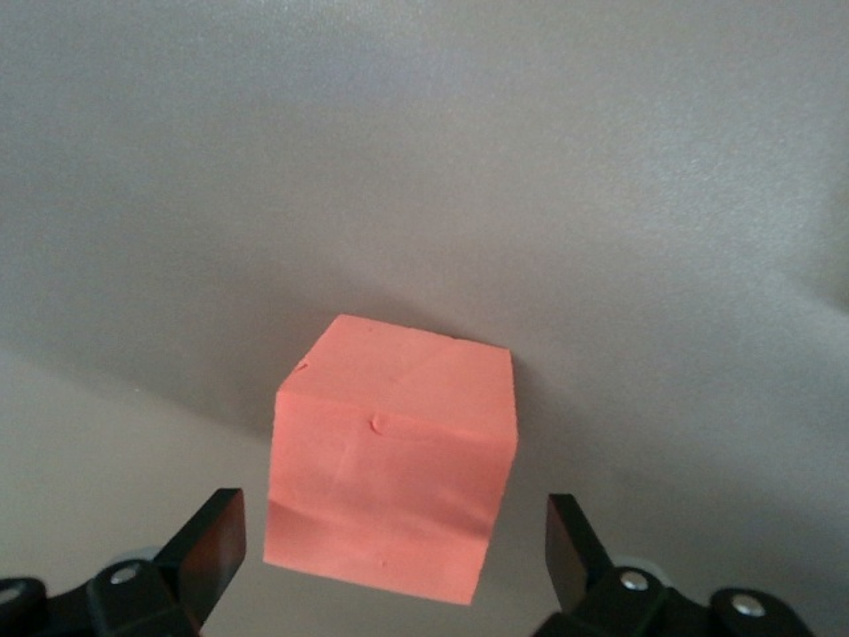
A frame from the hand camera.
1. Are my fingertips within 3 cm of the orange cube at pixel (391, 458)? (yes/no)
no
